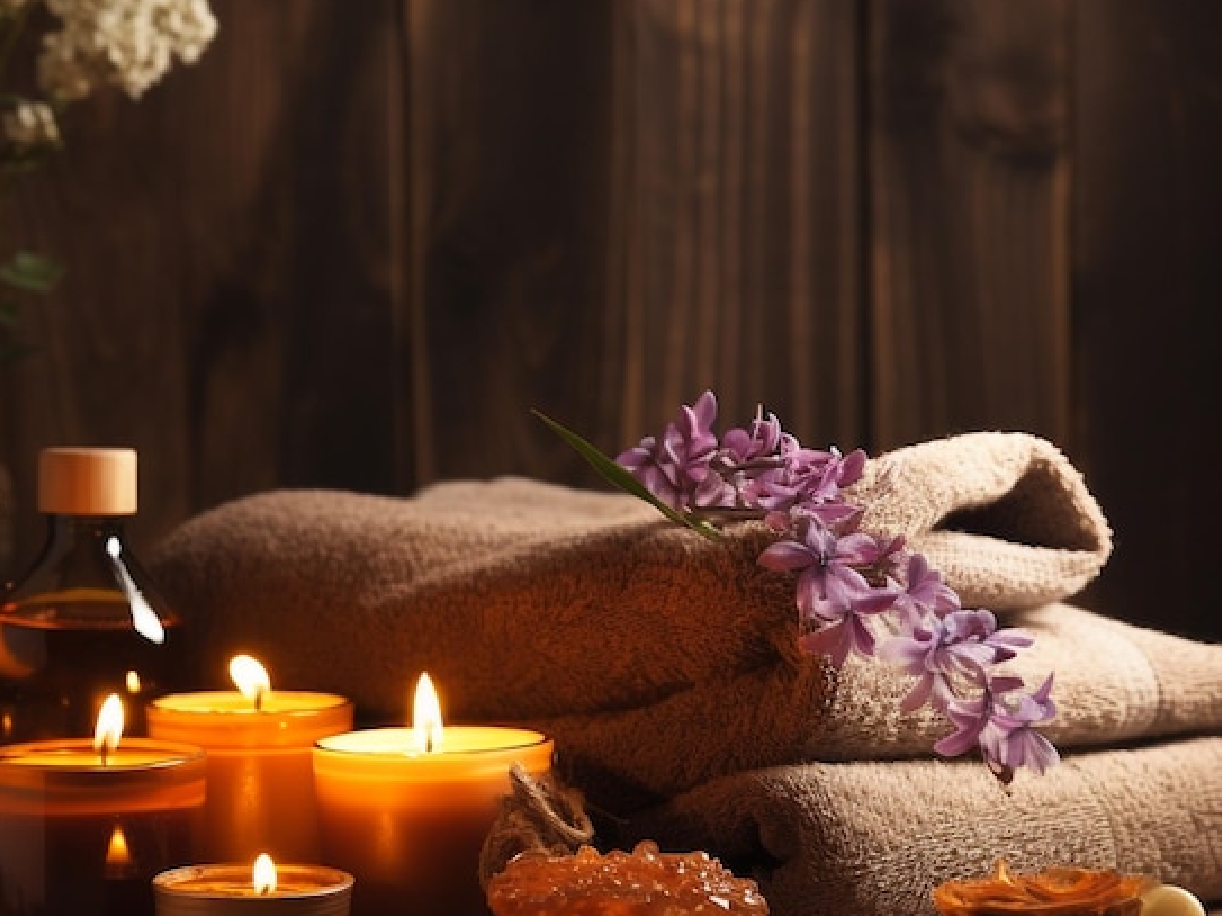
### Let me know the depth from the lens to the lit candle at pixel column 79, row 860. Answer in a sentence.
I'd say 98 centimetres.

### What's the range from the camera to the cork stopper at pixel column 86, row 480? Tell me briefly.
About 107 centimetres from the camera.

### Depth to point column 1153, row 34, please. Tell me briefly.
Maybe 143 centimetres.

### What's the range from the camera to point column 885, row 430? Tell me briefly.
144 centimetres or so.

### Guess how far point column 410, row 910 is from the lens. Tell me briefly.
101 centimetres.

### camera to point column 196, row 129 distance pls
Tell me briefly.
145 centimetres or so.

